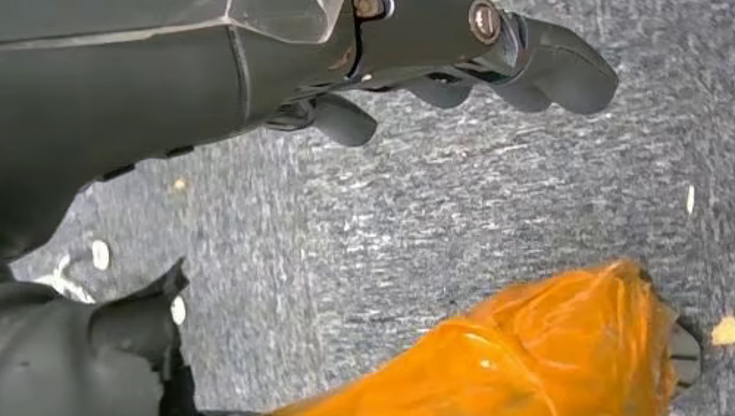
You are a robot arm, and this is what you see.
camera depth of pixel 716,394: 21.7 inches
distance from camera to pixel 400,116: 30.0 inches
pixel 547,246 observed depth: 25.8 inches
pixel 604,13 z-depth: 24.1 inches
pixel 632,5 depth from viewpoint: 23.5 inches
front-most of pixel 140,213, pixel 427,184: pixel 427,184
